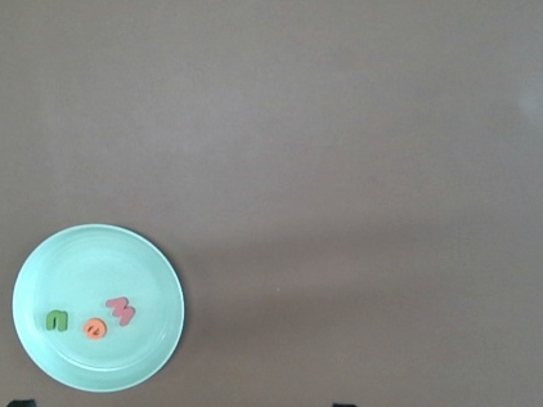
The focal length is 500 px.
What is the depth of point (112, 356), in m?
0.598
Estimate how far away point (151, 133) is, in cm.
57.5
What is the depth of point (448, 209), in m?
0.580
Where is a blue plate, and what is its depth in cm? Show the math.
Position in the image: (97, 294)
Endpoints: (13, 307), (183, 307)
Size in pixels = 183 - 13 = 170 px
Physical size ~ 19.7 cm
Distance from the camera = focal length * physical size / size in pixels = 500 * 19.7 / 170 = 57.9 cm
